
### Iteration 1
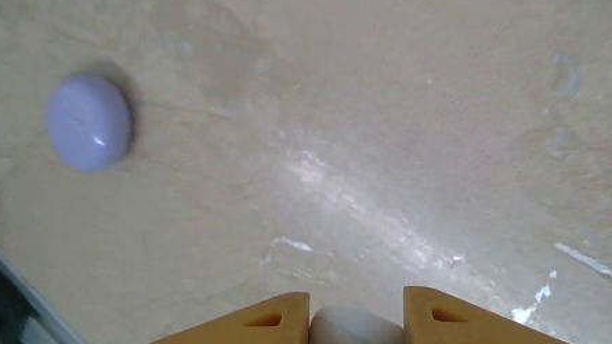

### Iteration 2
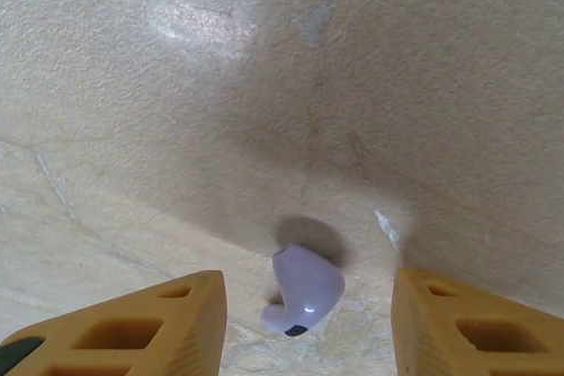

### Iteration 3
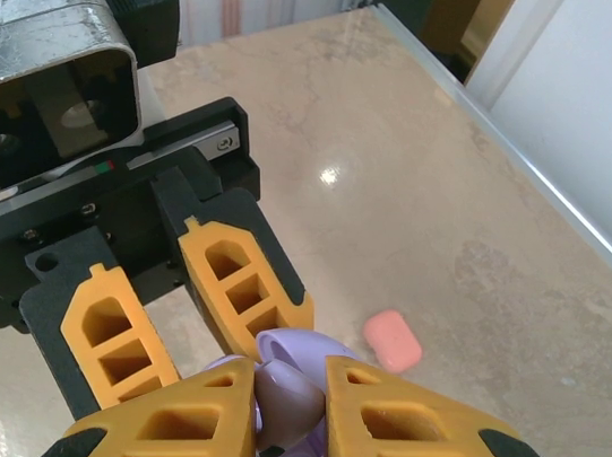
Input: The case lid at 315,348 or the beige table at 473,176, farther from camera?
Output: The beige table
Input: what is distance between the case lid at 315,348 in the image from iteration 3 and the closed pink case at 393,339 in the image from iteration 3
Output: About 365 mm
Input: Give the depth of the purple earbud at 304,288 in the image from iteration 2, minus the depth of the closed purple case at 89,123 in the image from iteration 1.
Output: -177 mm
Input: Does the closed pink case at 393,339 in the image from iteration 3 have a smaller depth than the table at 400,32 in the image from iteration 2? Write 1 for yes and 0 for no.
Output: 0
